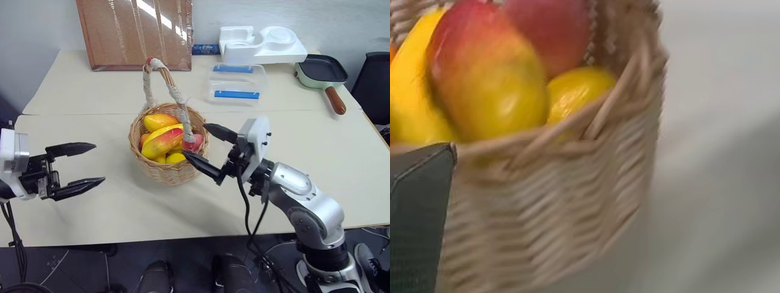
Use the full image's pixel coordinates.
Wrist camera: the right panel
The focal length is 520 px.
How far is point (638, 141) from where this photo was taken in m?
0.215

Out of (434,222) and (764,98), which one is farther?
(764,98)

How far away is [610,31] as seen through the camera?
0.280m

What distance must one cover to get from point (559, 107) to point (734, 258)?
111 mm

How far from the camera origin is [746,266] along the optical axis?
9.91 inches

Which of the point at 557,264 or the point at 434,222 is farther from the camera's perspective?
the point at 557,264

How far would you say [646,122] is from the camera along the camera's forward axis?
8.53 inches

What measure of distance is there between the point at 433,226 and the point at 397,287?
17 mm

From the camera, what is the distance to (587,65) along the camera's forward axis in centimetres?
29.3

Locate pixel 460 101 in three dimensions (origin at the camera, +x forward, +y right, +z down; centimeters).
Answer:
(21.7, -5.2, -1.9)

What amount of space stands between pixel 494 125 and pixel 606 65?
0.095m

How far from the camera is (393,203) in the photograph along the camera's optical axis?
7.1 cm

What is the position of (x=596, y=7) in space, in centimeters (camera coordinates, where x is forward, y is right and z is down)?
(28.6, 0.6, -7.8)

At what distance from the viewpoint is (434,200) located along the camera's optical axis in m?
0.087

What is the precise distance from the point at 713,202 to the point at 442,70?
15.4cm

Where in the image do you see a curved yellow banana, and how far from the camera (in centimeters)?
[410,86], 23.1 centimeters

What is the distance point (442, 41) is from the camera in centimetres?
23.1
